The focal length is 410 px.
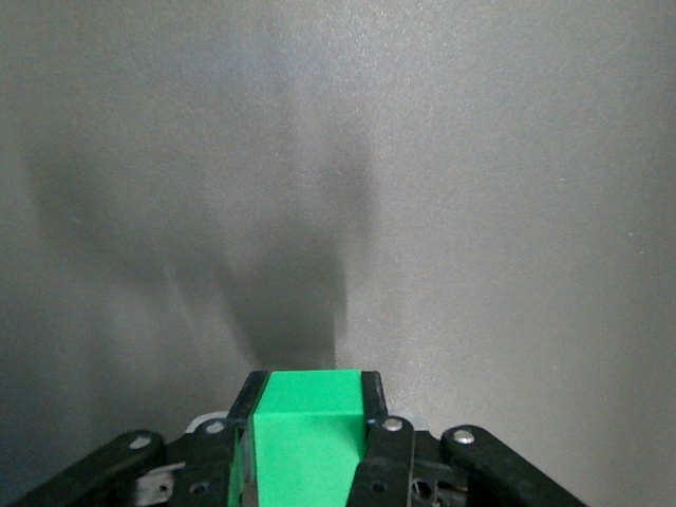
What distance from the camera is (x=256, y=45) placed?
0.17 metres

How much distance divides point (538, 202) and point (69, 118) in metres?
0.20

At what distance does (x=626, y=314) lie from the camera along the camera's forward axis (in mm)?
205

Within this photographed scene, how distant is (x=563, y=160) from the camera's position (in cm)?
18.6

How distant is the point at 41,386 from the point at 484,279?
0.21m

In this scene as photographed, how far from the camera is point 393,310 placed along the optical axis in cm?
19.3

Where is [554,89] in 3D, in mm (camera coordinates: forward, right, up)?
(179, 94, 74)

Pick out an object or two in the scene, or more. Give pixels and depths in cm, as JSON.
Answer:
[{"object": "green cube", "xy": [306, 438], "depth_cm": 12.8}]

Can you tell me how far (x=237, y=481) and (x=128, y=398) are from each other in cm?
11.2

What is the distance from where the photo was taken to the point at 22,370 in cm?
18.4

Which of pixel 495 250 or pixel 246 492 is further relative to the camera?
pixel 495 250

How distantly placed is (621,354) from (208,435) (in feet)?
0.67

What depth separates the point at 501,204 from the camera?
187 mm

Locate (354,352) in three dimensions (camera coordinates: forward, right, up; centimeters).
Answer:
(19.6, 0.6, -4.5)

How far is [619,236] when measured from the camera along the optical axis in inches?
7.70

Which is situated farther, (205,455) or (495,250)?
(495,250)

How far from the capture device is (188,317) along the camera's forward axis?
7.30 inches

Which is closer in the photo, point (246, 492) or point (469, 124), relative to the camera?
point (246, 492)
